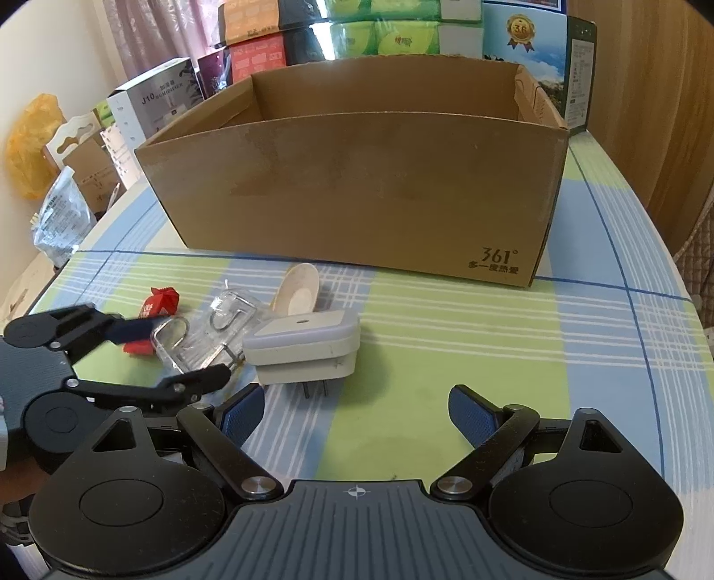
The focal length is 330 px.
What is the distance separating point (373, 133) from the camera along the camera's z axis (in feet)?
0.56

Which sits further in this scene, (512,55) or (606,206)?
(512,55)

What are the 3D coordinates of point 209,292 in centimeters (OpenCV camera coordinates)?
(-13.5, -1.4, 28.3)

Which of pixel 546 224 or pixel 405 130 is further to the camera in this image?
pixel 546 224

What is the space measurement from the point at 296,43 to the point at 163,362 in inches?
19.67

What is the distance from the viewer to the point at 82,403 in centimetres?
11.6

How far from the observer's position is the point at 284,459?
180 mm

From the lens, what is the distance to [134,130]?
418mm

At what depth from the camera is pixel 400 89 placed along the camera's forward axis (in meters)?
0.32

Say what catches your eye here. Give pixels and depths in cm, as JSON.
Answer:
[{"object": "night light", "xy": [308, 348], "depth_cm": 16.8}]

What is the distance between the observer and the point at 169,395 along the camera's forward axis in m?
0.15

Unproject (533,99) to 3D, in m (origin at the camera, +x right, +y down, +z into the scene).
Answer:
(0.135, -0.161, 0.193)

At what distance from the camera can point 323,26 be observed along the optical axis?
0.41m

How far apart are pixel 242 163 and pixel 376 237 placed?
11.3 cm

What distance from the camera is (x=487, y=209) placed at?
0.19 metres

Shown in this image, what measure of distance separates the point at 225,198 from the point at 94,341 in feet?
0.50

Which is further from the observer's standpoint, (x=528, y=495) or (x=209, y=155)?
(x=209, y=155)

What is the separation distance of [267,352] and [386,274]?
0.420ft
